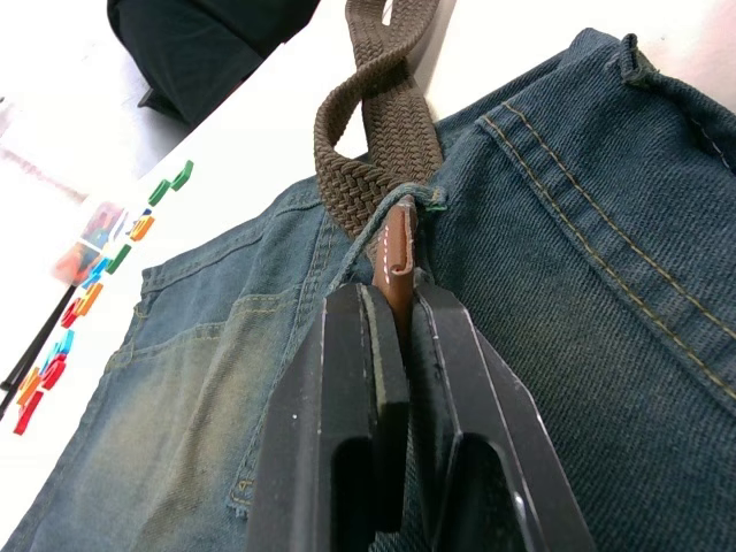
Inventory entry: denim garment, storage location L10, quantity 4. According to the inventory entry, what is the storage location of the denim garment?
The denim garment's storage location is L10.
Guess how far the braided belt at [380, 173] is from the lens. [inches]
approximately 5.7 in
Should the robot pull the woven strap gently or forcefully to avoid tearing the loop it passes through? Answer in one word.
Gently.
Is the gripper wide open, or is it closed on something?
The gripper is closed on something.
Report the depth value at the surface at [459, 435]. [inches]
approximately 2.3 in
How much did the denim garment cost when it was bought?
The photo can't tell us what the denim cost.
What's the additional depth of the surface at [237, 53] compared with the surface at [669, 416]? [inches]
approximately 27.7 in
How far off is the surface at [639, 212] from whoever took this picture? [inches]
approximately 3.8 in
